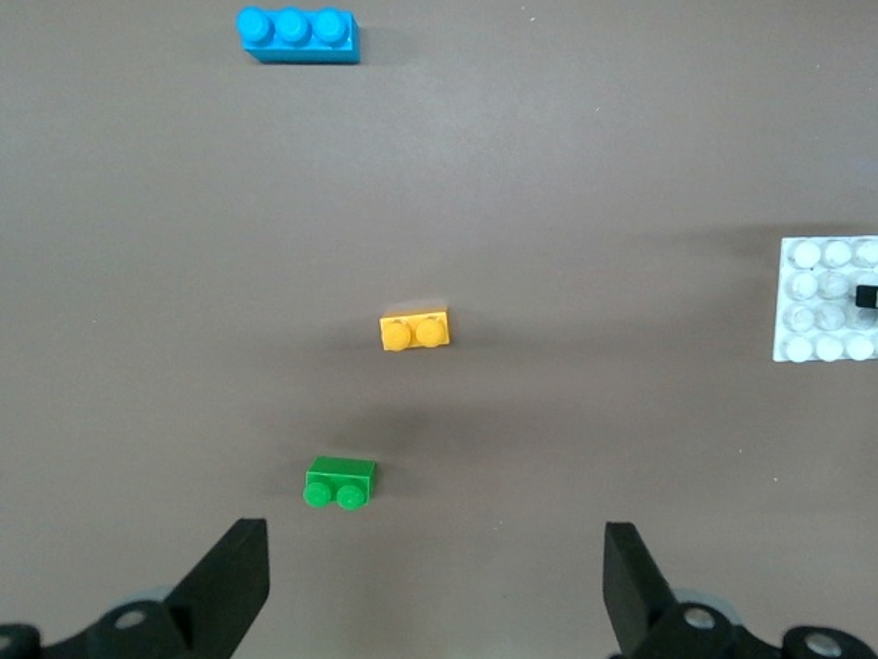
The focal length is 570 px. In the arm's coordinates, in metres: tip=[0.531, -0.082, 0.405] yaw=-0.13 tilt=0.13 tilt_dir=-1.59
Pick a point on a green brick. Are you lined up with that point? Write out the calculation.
Green brick: pixel (341, 481)
Where the gripper would land: (458, 293)
Gap right in the image ≈ -0.118 m
Gap up in the image ≈ -0.178 m
Image right, in the arm's axes = (cos(yaw), sin(yaw)) = (cos(-0.13), sin(-0.13)) = (0.992, -0.130)
Image up, in the arm's axes = (-sin(yaw), cos(yaw)) = (0.130, 0.992)
Move = gap right × image right + gap up × image up = -0.118 × (0.992, -0.130) + (-0.178) × (0.130, 0.992) = (-0.140, -0.161) m
New position = tip + move = (0.531, -0.082) + (-0.140, -0.161) = (0.391, -0.243) m
Distance to move = √((-0.140)² + (-0.161)²) = 0.213 m
Lined up (within 0.02 m)? 0.213 ≥ 0.02, so no
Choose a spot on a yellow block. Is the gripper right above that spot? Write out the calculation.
Yellow block: pixel (409, 330)
Where the gripper would land: (458, 293)
Gap right in the image ≈ -0.046 m
Gap up in the image ≈ -0.026 m
Image right, in the arm's axes = (cos(yaw), sin(yaw)) = (cos(-0.13), sin(-0.13)) = (0.992, -0.130)
Image up, in the arm's axes = (-sin(yaw), cos(yaw)) = (0.130, 0.992)
Move = gap right × image right + gap up × image up = -0.046 × (0.992, -0.130) + (-0.026) × (0.130, 0.992) = (-0.049, -0.020) m
New position = tip + move = (0.531, -0.082) + (-0.049, -0.020) = (0.482, -0.102) m
Distance to move = √((-0.049)² + (-0.020)²) = 0.053 m
Lined up (within 0.02 m)? 0.053 ≥ 0.02, so no
